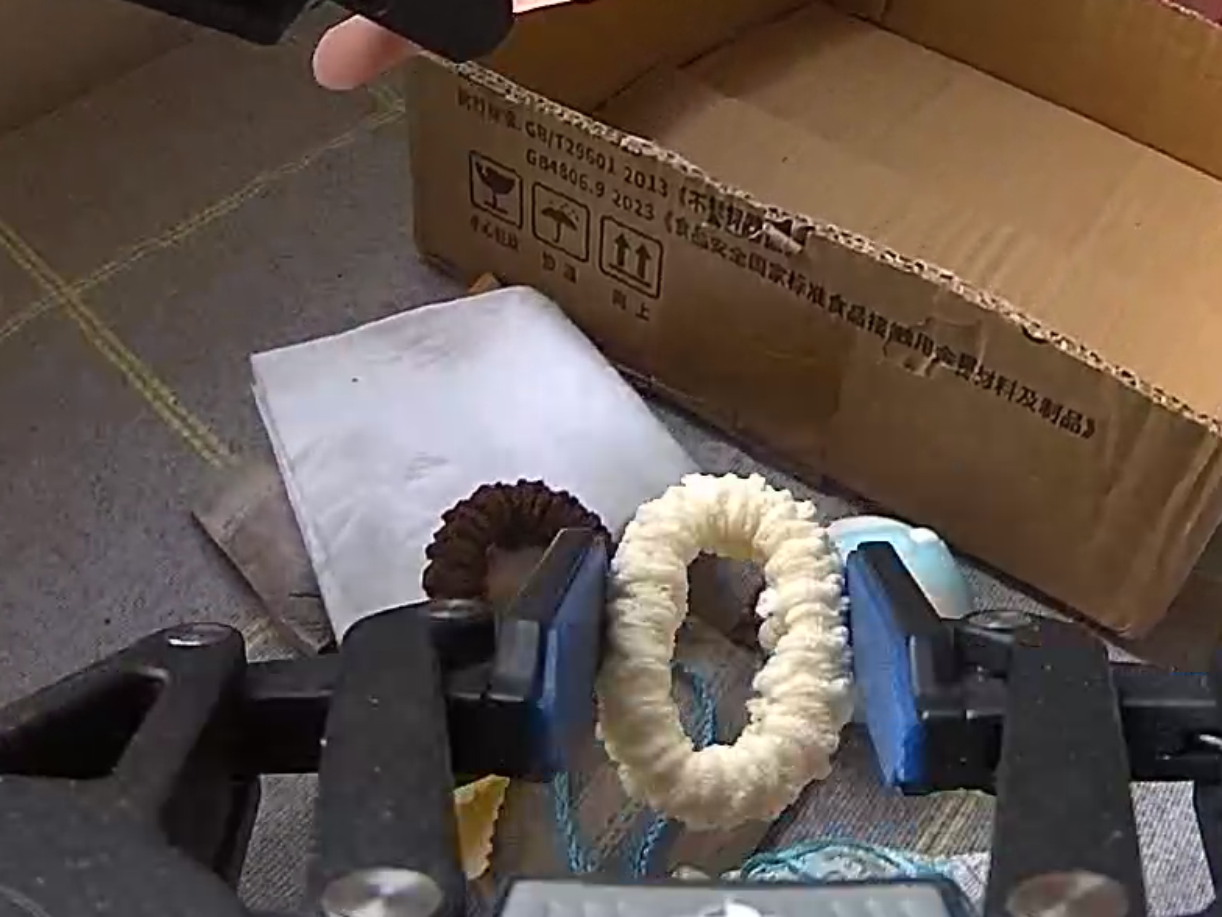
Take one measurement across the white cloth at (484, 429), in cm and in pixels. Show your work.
Physical size ≈ 8.8 cm
Opposite edges: (289, 495), (624, 382)
Size in pixels = √((624 − 289)² + (495 − 382)²) = 354 px
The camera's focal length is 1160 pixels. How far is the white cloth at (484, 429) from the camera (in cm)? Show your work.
Depth = focal length × physical size / size in pixels = 1160 × 8.8 / 354 = 28.8 cm
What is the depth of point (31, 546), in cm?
26.0
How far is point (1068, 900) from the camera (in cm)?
5.7
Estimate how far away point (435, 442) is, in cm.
27.2
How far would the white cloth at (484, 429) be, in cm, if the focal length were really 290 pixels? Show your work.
Depth = focal length × physical size / size in pixels = 290 × 8.8 / 354 = 7.2 cm
